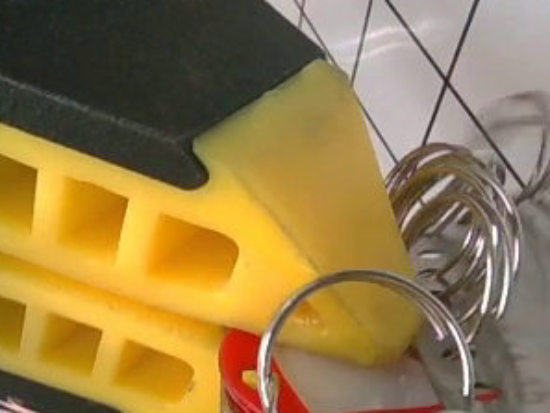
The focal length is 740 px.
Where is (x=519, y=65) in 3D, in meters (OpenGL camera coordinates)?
(0.126, 0.073, -0.390)

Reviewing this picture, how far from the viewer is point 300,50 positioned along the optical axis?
3.87 inches

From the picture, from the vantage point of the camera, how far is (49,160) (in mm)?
82

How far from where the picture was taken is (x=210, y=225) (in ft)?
0.275

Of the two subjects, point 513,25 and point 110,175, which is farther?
point 513,25

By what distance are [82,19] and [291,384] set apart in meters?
0.053

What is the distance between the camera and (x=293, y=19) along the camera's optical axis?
669 mm

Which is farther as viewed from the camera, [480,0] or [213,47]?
[480,0]

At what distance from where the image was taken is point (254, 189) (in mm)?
81

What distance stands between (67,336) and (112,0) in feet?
0.155

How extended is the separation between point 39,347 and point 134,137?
40 mm

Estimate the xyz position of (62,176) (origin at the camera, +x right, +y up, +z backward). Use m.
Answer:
(-0.025, 0.003, -0.083)

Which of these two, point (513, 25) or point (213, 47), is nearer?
point (213, 47)

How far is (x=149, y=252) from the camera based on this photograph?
0.088 meters

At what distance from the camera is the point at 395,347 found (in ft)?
0.324

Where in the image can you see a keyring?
[456, 210]

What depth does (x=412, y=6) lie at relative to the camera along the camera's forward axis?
1.551ft

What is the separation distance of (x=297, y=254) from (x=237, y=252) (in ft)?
0.035
